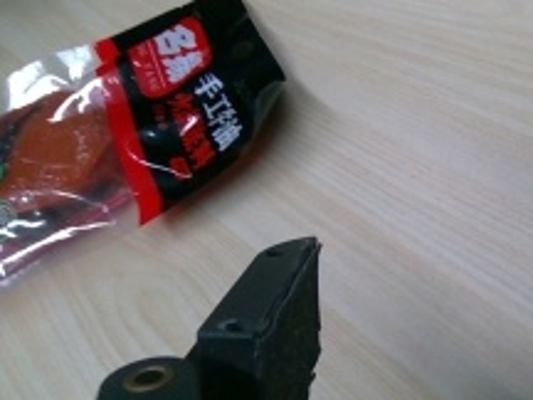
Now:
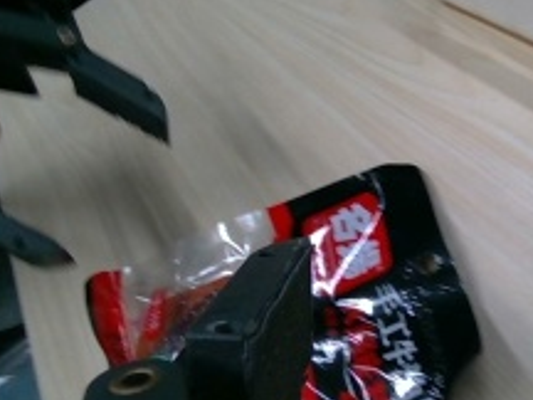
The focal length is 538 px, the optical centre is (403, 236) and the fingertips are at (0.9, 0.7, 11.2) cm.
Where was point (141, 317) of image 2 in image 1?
out of view
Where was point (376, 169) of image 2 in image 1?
[197, 1]
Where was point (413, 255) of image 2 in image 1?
[230, 48]
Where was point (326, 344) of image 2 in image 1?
[155, 128]
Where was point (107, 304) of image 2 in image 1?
out of view
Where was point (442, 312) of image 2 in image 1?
[255, 77]
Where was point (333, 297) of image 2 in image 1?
[161, 96]
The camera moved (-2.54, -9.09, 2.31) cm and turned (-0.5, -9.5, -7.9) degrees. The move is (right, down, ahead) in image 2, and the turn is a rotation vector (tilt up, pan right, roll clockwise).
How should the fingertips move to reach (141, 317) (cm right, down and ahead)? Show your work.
In image 1: out of view, so can't triangulate
Depth by eye ≈ 21.6 cm
Right of the camera = (x − centre x) × depth / focal length = (141 − 403) × 21.6 / 538 = -10.5 cm
Down from the camera = (y − centre y) × depth / focal length = (317 − 236) × 21.6 / 538 = 3.3 cm
From the fingertips = (right, down, depth) − fingertips = (-10.5, 3.3, 21.6) − (0.9, 0.7, 11.2) = (-11.4, 2.6, 10.4) cm
Between the fingers? no
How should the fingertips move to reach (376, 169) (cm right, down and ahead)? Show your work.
In image 1: (197, 1)
Lens distortion: small
Without the rotation = (197, 1) rotated by (0.5, 9.5, 7.9) degrees = (326, -14)
Shift in y = -14 − 169 = -183 px
Pixels from centre = -14 − 236 = -250 px
Depth = (focal length × move down − pixels from centre × move ahead) / shift = (538 × (-9.09) − (-250) × 2.31) / (-183) = (-4890.42 − (-577.5)) / (-183) = -4312.92 / (-183) = 23.6 cm
Right of the camera = (x − centre x) × depth / focal length = (376 − 403) × 23.6 / 538 = -1.2 cm
Down from the camera = (y − centre y) × depth / focal length = (169 − 236) × 23.6 / 538 = -2.9 cm
From the fingertips = (right, down, depth) − fingertips = (-1.2, -2.9, 23.6) − (0.9, 0.7, 11.2) = (-2.1, -3.6, 12.4) cm
Between the fingers? no
